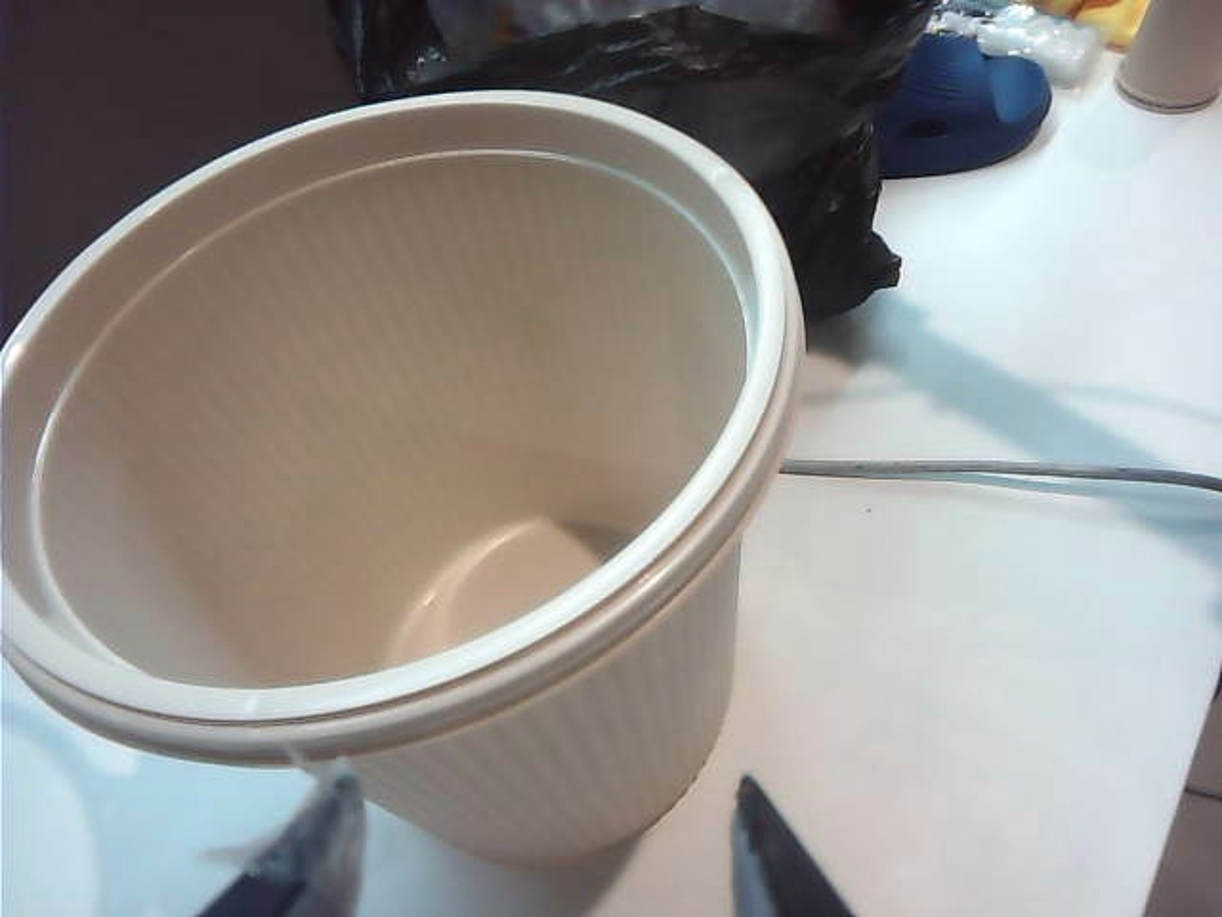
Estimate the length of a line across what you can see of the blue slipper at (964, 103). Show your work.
Real size ~ 9.9 cm
Endpoints: (964, 39), (964, 169)
Size in the image = 169 - 39 = 130 px
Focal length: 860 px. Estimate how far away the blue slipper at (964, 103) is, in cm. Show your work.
Distance = focal length * real size / size in the image = 860 * 9.9 / 130 = 65.5 cm
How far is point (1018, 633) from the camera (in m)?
0.44
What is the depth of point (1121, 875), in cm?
37.2
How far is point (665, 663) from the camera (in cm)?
27.0
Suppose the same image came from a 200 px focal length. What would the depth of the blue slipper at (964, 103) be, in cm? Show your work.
Distance = focal length * real size / size in the image = 200 * 9.9 / 130 = 15.2 cm
